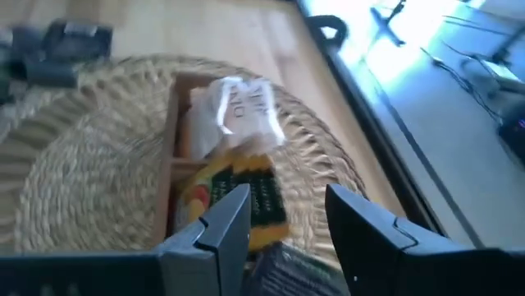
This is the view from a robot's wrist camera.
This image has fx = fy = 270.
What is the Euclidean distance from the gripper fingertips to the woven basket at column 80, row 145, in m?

About 0.221 m straight-line.

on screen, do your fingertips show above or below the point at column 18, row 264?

In the image, the fingertips are above the point at column 18, row 264.

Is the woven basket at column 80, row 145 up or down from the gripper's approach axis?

It's down in the gripper's frame.

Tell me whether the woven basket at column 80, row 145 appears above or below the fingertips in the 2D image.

In the 2D image, the woven basket at column 80, row 145 is above the fingertips.

